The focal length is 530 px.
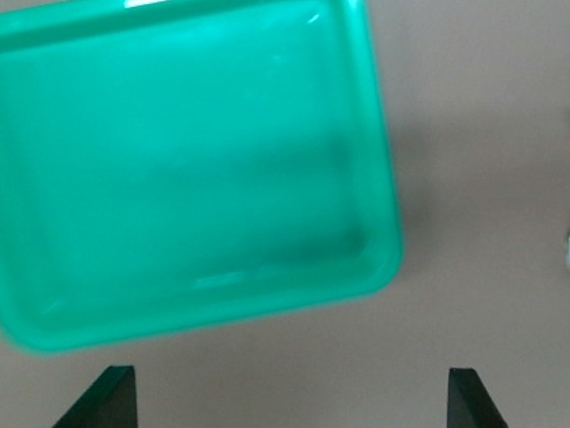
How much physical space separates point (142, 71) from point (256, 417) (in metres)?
0.338

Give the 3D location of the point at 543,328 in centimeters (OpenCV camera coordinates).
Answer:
(24.6, 11.0, 49.3)

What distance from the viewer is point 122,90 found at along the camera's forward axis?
1.385 ft

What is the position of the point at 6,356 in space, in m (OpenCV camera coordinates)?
(-0.253, 0.129, 0.510)

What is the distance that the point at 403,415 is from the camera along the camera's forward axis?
52.6 centimetres

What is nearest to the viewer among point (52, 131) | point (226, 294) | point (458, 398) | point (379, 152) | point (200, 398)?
point (458, 398)

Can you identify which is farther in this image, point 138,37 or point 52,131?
point 52,131

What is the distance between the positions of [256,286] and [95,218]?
0.147 m

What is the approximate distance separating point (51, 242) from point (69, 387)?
0.148 m

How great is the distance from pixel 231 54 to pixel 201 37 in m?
0.026

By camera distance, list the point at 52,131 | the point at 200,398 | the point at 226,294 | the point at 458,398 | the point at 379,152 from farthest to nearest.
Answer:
the point at 200,398, the point at 226,294, the point at 52,131, the point at 379,152, the point at 458,398

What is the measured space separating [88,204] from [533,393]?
45.4 cm

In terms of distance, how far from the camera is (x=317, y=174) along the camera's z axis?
441 mm

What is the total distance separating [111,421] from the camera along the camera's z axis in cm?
14.0

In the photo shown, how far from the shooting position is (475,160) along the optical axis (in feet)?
1.443

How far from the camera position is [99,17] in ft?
1.278

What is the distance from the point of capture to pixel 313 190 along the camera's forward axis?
446 millimetres

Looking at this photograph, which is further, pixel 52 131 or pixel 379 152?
pixel 52 131

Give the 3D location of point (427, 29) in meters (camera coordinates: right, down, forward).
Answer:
(0.112, -0.146, 0.403)

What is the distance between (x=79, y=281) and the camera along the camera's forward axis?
479 millimetres

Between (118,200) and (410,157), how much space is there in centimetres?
24.8

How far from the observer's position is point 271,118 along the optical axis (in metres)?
0.426

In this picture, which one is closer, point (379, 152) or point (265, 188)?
point (379, 152)
